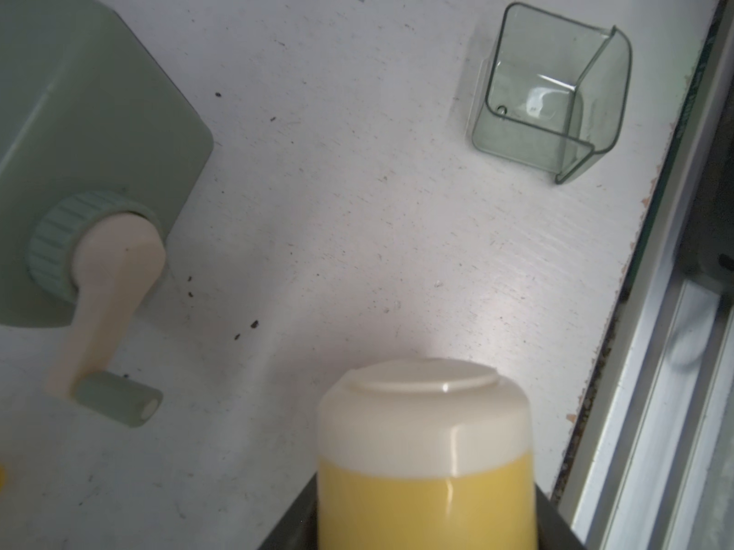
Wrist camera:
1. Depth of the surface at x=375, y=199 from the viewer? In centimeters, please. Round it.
15 cm
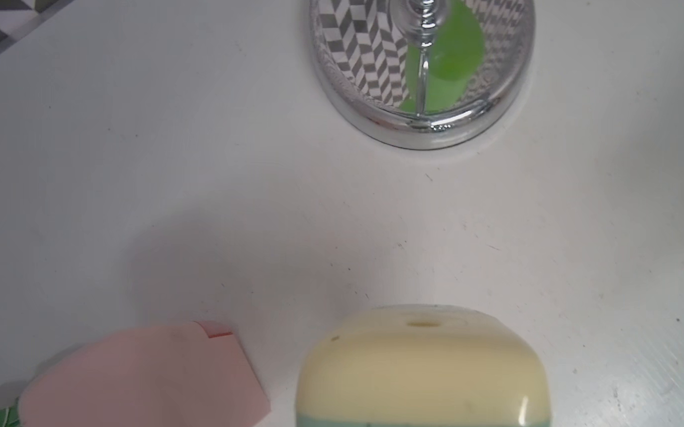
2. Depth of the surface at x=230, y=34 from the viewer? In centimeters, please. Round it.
27 cm
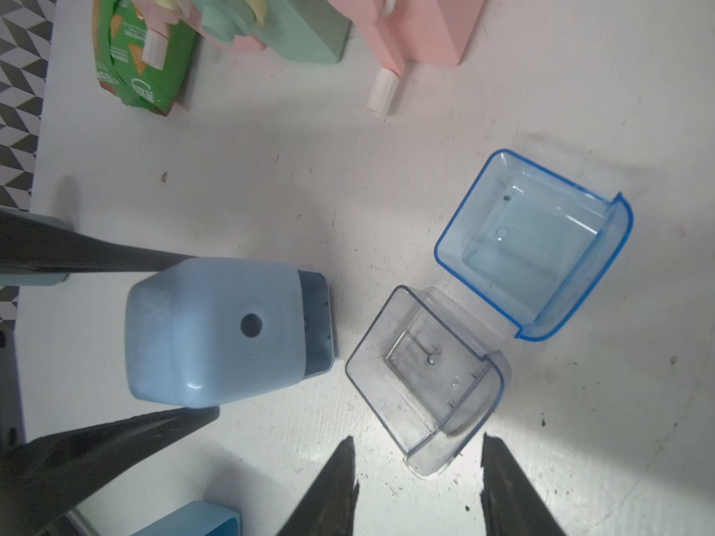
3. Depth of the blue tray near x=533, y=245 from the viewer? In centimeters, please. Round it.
12 cm
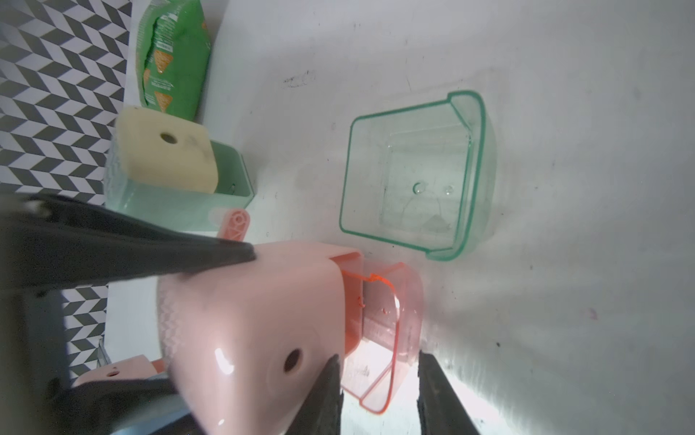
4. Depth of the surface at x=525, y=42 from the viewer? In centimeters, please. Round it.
10 cm
